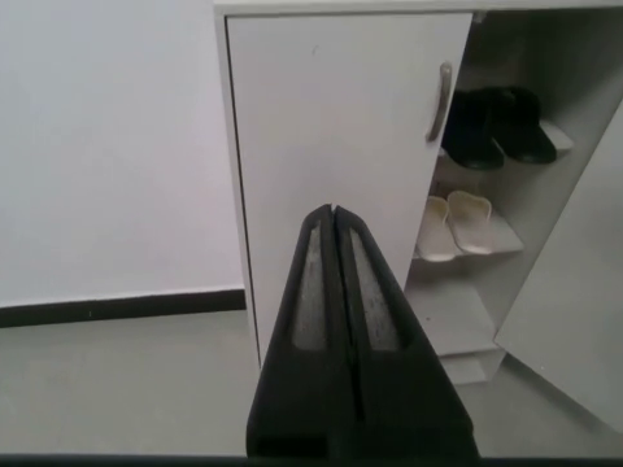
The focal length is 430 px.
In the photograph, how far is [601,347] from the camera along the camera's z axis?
2.307 ft

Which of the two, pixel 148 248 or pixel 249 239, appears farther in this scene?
pixel 148 248

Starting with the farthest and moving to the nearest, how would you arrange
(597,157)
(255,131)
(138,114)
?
(138,114), (597,157), (255,131)

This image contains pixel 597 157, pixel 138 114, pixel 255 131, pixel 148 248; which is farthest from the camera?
pixel 148 248

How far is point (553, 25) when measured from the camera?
2.241 ft

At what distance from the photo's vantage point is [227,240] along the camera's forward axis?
0.944 m

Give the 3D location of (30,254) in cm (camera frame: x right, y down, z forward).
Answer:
(-61.1, 4.6, 90.3)

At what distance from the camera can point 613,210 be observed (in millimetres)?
610

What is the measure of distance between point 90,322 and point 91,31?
0.694m

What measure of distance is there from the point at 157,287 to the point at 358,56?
30.25 inches

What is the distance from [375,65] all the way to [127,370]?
86.0 cm

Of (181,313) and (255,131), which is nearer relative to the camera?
(255,131)

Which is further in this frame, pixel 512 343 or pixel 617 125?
pixel 512 343

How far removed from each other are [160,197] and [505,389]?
873 millimetres

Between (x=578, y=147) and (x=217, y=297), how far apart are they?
802mm

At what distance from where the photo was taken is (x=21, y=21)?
631 millimetres

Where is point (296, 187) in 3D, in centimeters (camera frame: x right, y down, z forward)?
(-1.9, -5.8, 53.5)

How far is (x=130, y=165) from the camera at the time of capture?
79.8cm

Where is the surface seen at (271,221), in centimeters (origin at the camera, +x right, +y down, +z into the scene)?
(-5.3, -1.7, 56.2)

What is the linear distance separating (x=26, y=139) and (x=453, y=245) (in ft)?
2.589

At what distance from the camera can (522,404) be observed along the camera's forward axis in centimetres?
95.8

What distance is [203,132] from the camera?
0.775m

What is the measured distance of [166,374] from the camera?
3.144 ft
